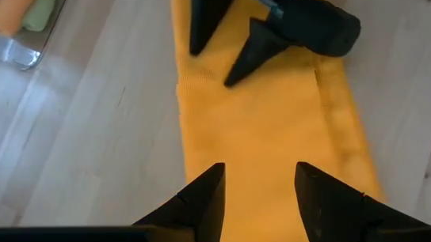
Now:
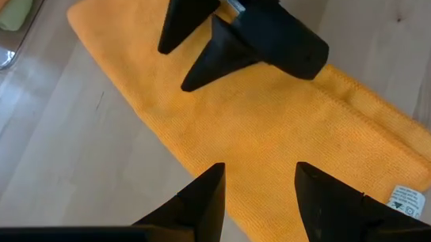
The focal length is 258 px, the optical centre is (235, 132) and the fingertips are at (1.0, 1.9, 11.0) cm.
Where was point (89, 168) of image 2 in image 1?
[113, 163]
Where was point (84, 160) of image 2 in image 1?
[108, 155]
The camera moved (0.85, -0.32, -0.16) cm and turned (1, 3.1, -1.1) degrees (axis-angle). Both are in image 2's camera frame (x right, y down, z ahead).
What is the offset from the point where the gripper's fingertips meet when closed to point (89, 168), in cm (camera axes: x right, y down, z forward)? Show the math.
In image 1: (113, 163)
Lens distortion: small
Without the rotation = (113, 163) rotated by (-1, -3.1, 1.1) degrees = (95, 166)
Shift in x = 95 - 89 = 6 px, too small to triangulate
Estimated depth ~ 27.6 cm
Right of the camera ~ -15.8 cm
Down from the camera ~ 3.8 cm
Offset = (right, down, depth) - fingertips = (-15.8, 3.8, 27.6) - (1.0, 1.9, 11.0) = (-16.8, 1.9, 16.6) cm
Between the fingers? no
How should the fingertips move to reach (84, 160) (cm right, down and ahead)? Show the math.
In image 1: (108, 155)
Lens distortion: small
Without the rotation = (108, 155) rotated by (-1, -3.1, 1.1) degrees = (89, 158)
Shift in x = 89 - 84 = 5 px, too small to triangulate
Estimated depth ~ 28.0 cm
Right of the camera ~ -16.6 cm
Down from the camera ~ 3.0 cm
Offset = (right, down, depth) - fingertips = (-16.6, 3.0, 28.0) - (1.0, 1.9, 11.0) = (-17.6, 1.1, 17.0) cm
Between the fingers? no
